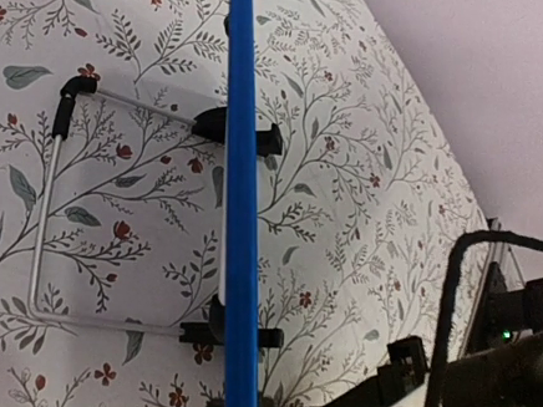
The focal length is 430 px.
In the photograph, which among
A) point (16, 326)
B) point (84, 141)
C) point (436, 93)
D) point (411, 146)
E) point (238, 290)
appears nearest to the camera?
point (238, 290)

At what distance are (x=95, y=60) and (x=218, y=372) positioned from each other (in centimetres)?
22.9

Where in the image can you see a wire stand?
[49, 218]

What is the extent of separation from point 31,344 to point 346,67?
440mm

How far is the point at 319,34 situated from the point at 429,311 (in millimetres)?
348

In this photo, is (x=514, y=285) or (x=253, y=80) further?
(x=514, y=285)

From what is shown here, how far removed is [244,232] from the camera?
7.6 centimetres

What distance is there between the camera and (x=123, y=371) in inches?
8.76

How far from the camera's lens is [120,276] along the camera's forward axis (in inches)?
9.40

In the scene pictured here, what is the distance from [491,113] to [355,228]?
15.84 inches

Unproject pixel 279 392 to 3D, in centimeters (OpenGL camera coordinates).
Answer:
(0.8, -13.9, -29.2)

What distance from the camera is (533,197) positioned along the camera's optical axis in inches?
26.37

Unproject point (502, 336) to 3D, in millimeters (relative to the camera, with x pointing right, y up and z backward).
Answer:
(355, -202, -564)

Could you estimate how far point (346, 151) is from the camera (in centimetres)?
43.3

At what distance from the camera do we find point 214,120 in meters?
0.308

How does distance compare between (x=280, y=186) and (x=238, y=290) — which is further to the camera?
(x=280, y=186)

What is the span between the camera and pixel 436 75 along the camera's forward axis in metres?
0.646

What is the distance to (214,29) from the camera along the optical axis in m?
0.356
